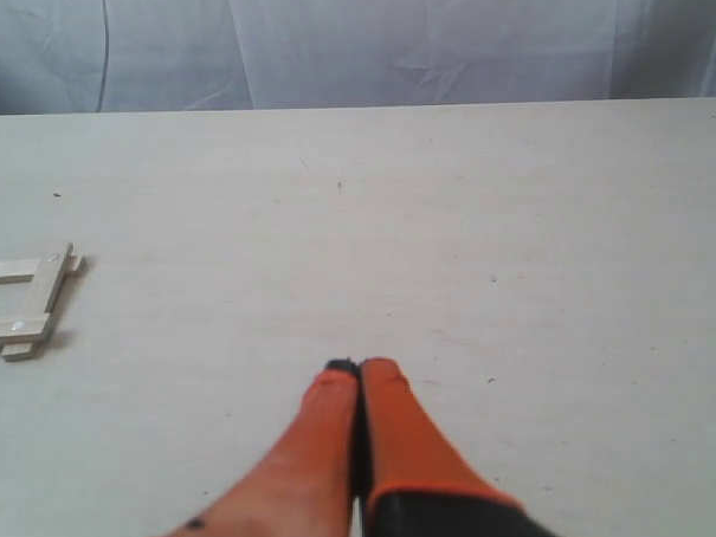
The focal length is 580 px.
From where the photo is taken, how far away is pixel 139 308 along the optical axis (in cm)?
41.3

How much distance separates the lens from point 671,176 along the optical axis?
49.7 cm

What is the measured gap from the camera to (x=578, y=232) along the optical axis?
444mm

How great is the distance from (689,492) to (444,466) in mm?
258

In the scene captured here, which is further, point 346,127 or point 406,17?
point 406,17

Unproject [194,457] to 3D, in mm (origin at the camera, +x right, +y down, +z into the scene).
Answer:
(-86, 99, 314)

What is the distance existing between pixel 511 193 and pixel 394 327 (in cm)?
19.0

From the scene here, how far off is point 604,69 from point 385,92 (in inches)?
10.82

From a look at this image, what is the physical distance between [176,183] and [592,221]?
0.369 metres

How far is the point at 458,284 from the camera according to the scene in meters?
0.408

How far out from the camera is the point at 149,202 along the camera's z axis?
20.74 inches

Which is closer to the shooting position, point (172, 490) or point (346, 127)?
point (172, 490)

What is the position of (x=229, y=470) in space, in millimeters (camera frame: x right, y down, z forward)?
(-66, 104, 306)

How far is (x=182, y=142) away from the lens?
2.046ft

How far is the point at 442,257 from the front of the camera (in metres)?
0.433

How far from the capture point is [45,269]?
438 millimetres

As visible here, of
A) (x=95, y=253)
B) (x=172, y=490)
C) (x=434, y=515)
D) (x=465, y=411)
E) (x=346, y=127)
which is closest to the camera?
(x=434, y=515)

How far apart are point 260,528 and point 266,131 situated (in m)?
0.600

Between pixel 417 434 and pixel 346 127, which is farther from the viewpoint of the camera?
pixel 346 127

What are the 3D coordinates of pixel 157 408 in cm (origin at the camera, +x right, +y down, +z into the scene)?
(-11.5, 8.0, 34.2)

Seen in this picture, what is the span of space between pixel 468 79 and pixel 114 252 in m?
0.496

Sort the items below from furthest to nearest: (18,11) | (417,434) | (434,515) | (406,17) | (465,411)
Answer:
(18,11) → (406,17) → (465,411) → (417,434) → (434,515)

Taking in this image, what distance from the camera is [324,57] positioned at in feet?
2.489
